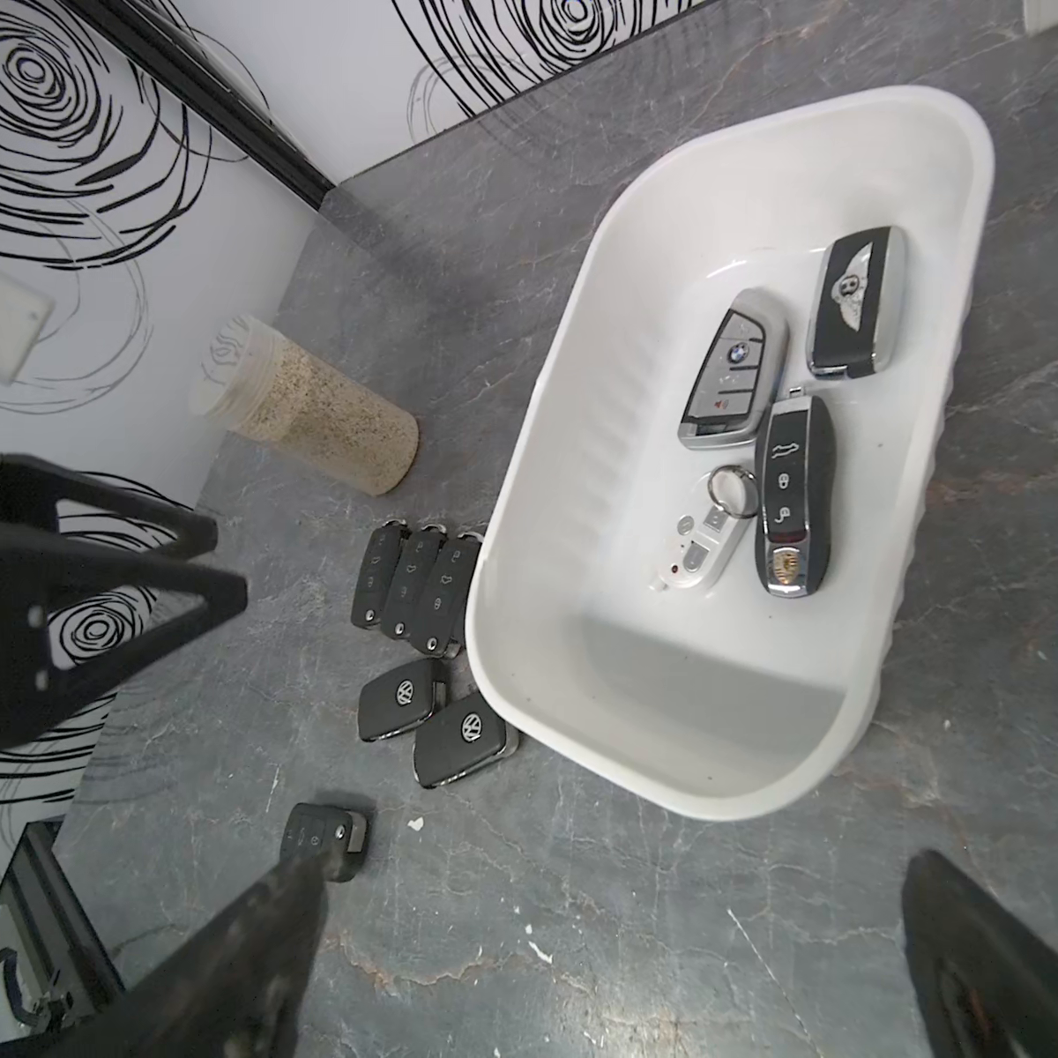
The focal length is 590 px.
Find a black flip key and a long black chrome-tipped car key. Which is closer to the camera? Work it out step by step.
Black flip key: pixel (406, 696), depth ≈ 32.6 cm
Long black chrome-tipped car key: pixel (800, 443), depth ≈ 23.6 cm
Comparison: 23.6 < 32.6
Closer: long black chrome-tipped car key
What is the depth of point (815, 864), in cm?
20.7
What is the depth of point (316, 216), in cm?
70.3
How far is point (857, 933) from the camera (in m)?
0.194
